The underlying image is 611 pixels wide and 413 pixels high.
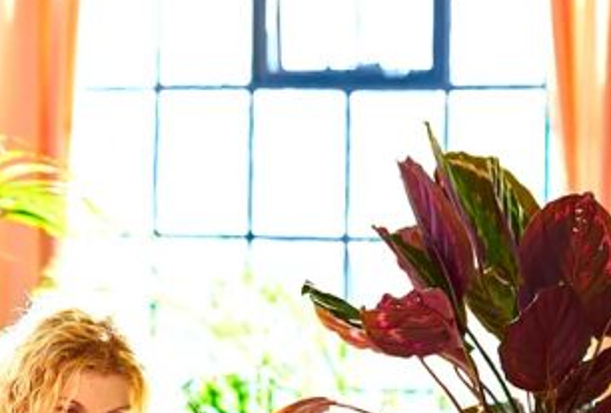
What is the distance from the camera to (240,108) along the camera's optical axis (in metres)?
7.03

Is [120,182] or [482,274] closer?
[482,274]

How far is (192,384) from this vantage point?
6.33m

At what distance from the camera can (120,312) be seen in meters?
3.88

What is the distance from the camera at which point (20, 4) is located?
21.7 ft

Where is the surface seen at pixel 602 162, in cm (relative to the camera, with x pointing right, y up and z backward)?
(86, 13, -631)

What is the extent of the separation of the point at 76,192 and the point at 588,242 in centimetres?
293

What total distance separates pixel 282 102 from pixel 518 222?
10.7 ft

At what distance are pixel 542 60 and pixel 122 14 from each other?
4.52 ft

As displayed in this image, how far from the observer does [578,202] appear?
358 cm

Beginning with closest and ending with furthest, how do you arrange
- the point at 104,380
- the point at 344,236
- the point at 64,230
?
the point at 104,380
the point at 64,230
the point at 344,236

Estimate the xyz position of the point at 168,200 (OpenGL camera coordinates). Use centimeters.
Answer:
(-45, 2, -702)

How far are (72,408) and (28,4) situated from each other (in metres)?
3.12

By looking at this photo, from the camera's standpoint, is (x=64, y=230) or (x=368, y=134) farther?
(x=368, y=134)

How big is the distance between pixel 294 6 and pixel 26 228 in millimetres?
1196

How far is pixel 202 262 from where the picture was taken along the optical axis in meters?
6.92

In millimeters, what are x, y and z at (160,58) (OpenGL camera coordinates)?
(-474, 484, -7029)

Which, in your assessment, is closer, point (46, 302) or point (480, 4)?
point (46, 302)

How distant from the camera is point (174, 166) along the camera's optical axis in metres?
7.03

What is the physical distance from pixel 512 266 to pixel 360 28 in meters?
3.29

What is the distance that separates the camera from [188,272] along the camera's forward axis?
22.5 ft

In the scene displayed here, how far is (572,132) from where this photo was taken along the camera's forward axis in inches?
251

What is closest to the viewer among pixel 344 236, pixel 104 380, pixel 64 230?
pixel 104 380
